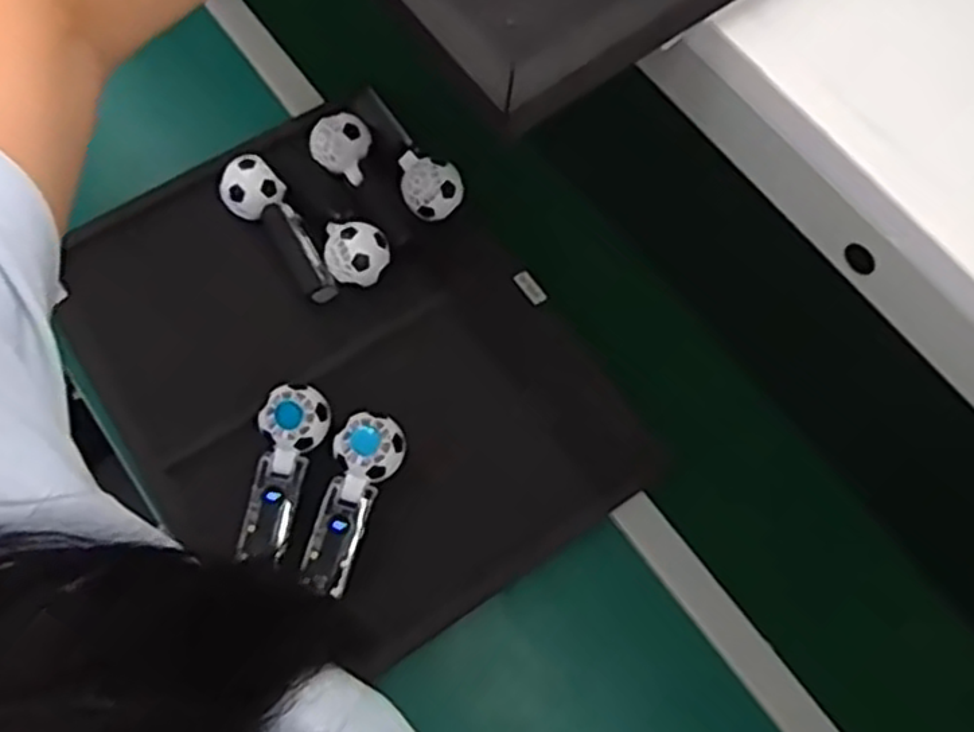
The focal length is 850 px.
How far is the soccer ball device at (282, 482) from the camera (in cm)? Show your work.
Edges: (299, 385), (270, 561)
Real size ≈ 16.4 cm
Size in the image = sqrt((299 - 270)^2 + (561 - 385)^2) = 178 px
Depth = focal length * real size / size in the image = 850 * 16.4 / 178 = 78.3 cm
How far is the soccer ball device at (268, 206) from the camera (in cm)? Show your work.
Edges: (224, 167), (338, 293)
Real size ≈ 17.5 cm
Size in the image = sqrt((338 - 224)^2 + (293 - 167)^2) = 170 px
Depth = focal length * real size / size in the image = 850 * 17.5 / 170 = 87.5 cm
